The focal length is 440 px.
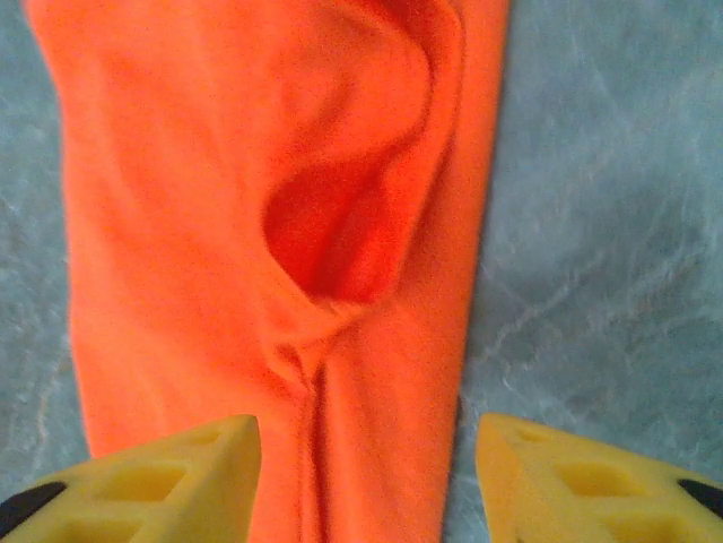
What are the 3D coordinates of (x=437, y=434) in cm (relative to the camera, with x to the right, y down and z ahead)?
(2.3, 5.4, 14.1)

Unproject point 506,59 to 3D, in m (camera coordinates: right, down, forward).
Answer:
(0.040, -0.059, 0.124)

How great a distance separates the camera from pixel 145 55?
0.588ft

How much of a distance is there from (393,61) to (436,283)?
0.220ft

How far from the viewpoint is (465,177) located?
5.01 inches

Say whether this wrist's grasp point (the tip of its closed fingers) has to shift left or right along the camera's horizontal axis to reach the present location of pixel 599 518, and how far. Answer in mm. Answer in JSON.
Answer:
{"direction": "right", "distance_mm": 30}

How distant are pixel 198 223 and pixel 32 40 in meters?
0.18

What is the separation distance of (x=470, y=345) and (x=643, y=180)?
0.07 meters

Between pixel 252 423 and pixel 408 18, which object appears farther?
pixel 408 18

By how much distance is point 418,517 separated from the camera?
14.7cm

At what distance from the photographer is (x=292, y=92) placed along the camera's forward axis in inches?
5.57

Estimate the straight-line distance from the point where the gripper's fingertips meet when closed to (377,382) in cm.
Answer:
5.4

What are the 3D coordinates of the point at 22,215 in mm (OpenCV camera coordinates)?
(-215, -33, 273)

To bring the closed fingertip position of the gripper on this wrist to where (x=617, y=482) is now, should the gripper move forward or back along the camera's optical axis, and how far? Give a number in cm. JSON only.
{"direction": "back", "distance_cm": 2.5}

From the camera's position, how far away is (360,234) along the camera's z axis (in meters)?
0.14

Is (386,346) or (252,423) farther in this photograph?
(386,346)

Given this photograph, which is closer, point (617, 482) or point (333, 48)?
point (617, 482)

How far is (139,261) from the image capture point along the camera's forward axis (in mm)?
184

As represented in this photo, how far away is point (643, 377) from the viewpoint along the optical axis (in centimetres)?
11.5

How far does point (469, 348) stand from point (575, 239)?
1.78 inches

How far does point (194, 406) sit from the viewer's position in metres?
0.18

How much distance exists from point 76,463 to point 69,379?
2.14 inches

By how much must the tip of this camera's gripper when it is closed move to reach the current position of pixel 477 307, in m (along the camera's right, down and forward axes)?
(0.034, -0.023, 0.042)

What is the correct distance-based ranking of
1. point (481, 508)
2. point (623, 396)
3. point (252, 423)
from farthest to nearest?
point (481, 508) → point (623, 396) → point (252, 423)

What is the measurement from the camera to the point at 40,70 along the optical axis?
0.804 ft

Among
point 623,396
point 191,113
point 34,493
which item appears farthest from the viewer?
point 191,113

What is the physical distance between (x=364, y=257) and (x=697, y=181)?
0.291ft
